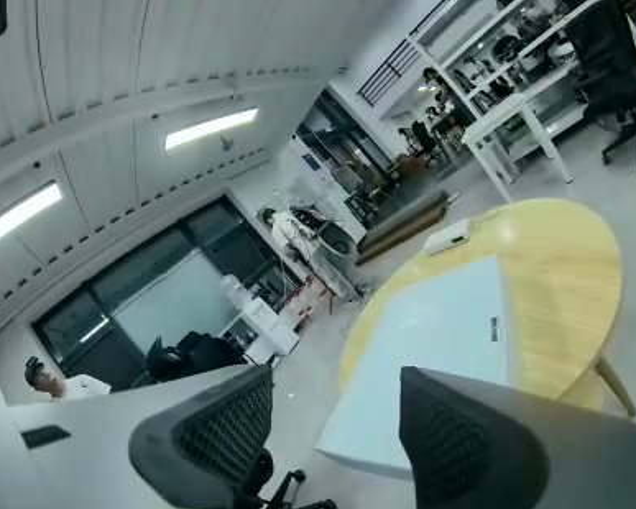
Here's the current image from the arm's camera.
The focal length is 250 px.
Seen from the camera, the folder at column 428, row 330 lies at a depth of 0.3 metres.
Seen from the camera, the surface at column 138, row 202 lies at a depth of 3.2 metres.
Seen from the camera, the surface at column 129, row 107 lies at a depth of 1.7 metres.
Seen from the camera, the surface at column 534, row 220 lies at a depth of 0.4 metres.
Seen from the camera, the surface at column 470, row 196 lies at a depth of 3.0 metres.
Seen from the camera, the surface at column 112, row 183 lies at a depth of 2.4 metres.
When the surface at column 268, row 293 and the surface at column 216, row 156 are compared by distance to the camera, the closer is the surface at column 216, row 156.
